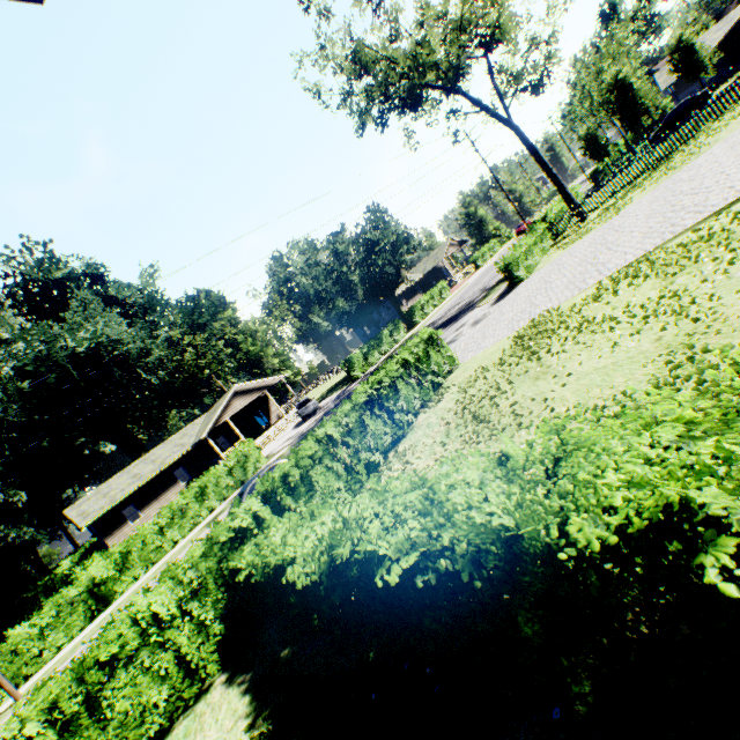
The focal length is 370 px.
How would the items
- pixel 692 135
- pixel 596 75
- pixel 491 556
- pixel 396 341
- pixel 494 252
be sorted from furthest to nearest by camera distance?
1. pixel 596 75
2. pixel 494 252
3. pixel 396 341
4. pixel 692 135
5. pixel 491 556

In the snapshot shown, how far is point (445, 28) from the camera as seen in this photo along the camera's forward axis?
2233cm

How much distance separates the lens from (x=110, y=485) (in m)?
35.5

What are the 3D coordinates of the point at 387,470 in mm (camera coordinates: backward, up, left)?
(-10250, -2771, -496)

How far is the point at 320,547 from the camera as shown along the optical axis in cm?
443

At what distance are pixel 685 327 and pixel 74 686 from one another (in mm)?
11217

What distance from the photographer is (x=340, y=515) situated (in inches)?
174

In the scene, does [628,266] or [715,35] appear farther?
[715,35]

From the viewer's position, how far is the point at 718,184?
32.9ft

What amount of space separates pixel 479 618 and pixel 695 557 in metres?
3.42

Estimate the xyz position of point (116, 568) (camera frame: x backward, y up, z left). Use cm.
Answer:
(-1909, -1023, 1310)

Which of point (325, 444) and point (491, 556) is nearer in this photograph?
point (491, 556)

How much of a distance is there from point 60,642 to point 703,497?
84.1ft

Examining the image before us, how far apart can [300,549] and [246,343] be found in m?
62.6

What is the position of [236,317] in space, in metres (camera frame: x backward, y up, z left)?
(-60.50, 8.60, 21.84)

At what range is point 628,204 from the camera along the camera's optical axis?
17797mm

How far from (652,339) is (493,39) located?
1214 inches

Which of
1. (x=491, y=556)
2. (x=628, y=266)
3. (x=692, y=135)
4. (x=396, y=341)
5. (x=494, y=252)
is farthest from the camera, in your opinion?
(x=494, y=252)

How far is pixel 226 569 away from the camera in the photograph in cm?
760

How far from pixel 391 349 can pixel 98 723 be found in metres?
32.7

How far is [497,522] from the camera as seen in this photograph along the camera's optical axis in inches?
96.0

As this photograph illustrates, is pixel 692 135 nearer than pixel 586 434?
No

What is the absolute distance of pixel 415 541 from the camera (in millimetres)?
3475
